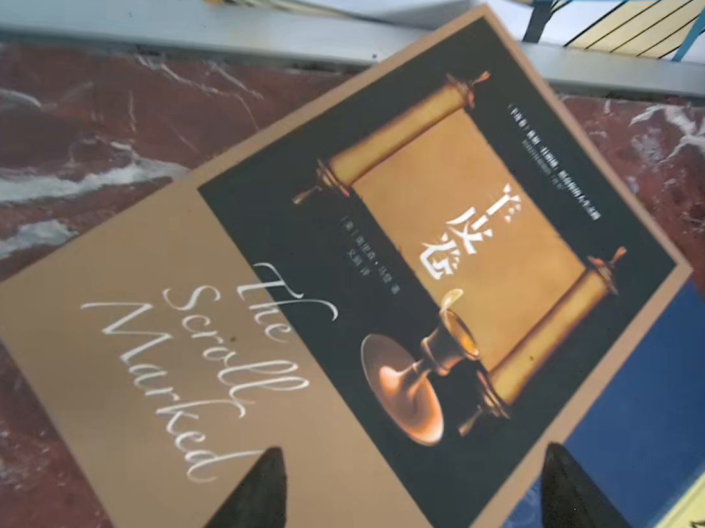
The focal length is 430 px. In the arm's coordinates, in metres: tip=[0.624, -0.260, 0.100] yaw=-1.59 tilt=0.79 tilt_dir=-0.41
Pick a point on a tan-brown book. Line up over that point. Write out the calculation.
Tan-brown book: pixel (332, 301)
Spot straight below the gripper: (361, 424)
Error right in the picture: about -0.010 m
Error up in the picture: about 0.036 m
Picture right, in the arm's axes = (cos(yaw), sin(yaw)) = (cos(-1.59), sin(-1.59)) = (-0.019, -1.000)
Picture up, in the arm's axes = (-sin(yaw), cos(yaw)) = (1.000, -0.019)
Move = error right * picture right + error up * picture up = -0.010 * (-0.019, -1.000) + 0.036 * (1.000, -0.019) = (0.036, 0.009) m
Target = tip + move = (0.624, -0.260) + (0.036, 0.009) = (0.660, -0.251) m
Length of the move = sqrt(0.036^2 + 0.009^2) = 0.037 m
Lined up to begin with (within 0.02 m)? 0.037 >= 0.02, so no
